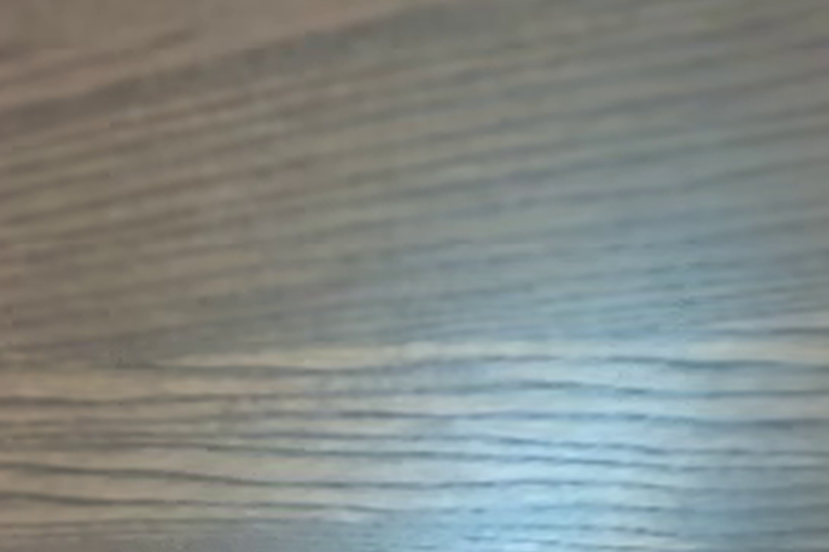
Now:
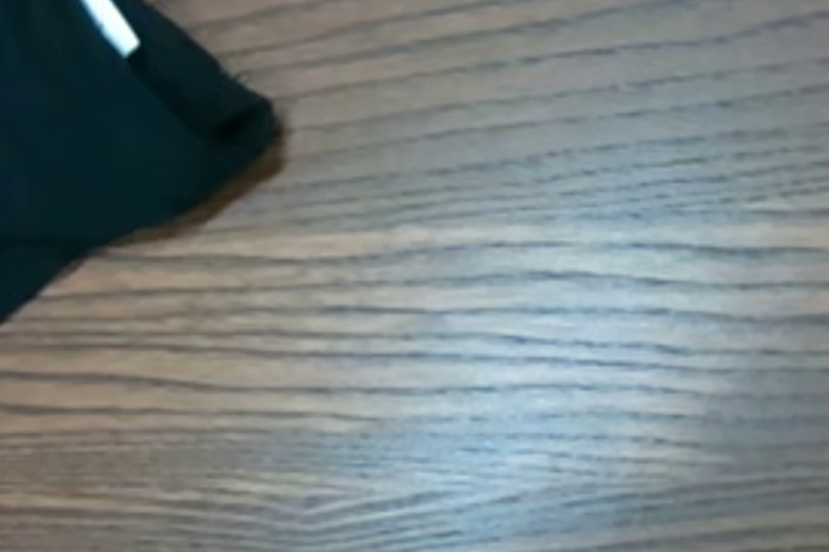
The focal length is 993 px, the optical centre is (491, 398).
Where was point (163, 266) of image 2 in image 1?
[202, 376]
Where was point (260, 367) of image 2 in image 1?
[286, 464]
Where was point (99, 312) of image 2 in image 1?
[143, 416]
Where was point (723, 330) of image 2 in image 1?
[694, 433]
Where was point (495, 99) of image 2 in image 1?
[495, 235]
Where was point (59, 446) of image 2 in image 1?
[102, 534]
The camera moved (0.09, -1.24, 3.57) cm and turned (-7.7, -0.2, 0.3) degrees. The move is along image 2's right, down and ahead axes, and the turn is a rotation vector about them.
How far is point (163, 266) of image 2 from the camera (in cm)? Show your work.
In image 1: (202, 376)
Lens distortion: small
Corrected for the turn = (202, 376) rotated by (7.7, 0.2, -0.3) degrees = (202, 243)
Shift in x = 202 - 163 = 39 px
Pixels from centre = 202 - 491 = -289 px
Depth = (focal length * move right - pixels from centre * move ahead) / shift = (993 * 0.09 - (-289) * 3.57) / 39 = (89.37 - (-1031.73)) / 39 = 1121.1 / 39 = 28.7 cm
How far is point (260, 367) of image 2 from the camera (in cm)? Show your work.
In image 1: (286, 464)
Lens distortion: small
Corrected for the turn = (286, 464) rotated by (7.7, 0.2, -0.3) degrees = (290, 331)
Shift in y = 331 - 367 = -36 px
Pixels from centre = 331 - 398 = -67 px
Depth = (focal length * move down - pixels from centre * move ahead) / shift = (993 * (-1.24) - (-67) * 3.57) / (-36) = (-1231.32 - (-239.19)) / (-36) = -992.13 / (-36) = 27.6 cm
